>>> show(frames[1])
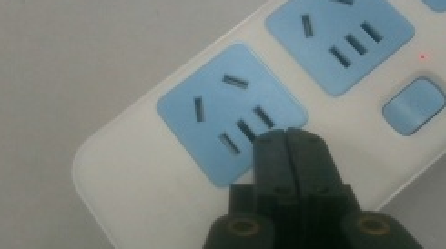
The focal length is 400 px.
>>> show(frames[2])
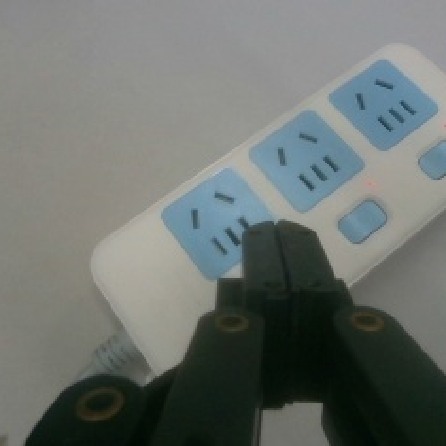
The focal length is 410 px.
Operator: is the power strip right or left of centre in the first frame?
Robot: right
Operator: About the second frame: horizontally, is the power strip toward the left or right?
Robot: right
